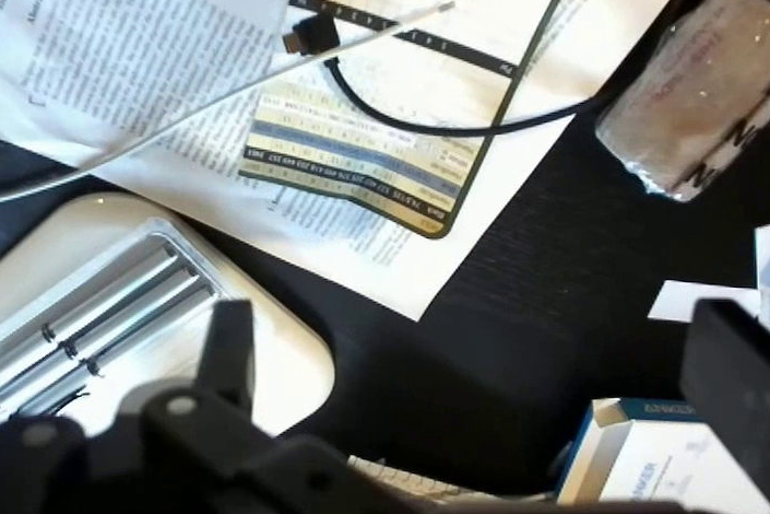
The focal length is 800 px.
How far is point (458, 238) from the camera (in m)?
0.38
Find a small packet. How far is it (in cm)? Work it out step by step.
Position in the image: (712, 90)
Opposite edges: (660, 44), (756, 131)
Apparent size = √((756 - 660)² + (131 - 44)²) = 130 px
Real size ≈ 4.9 cm
Depth = focal length · real size / apparent size = 800 · 4.9 / 130 = 30.2 cm
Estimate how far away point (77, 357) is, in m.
0.39
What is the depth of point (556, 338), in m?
0.44
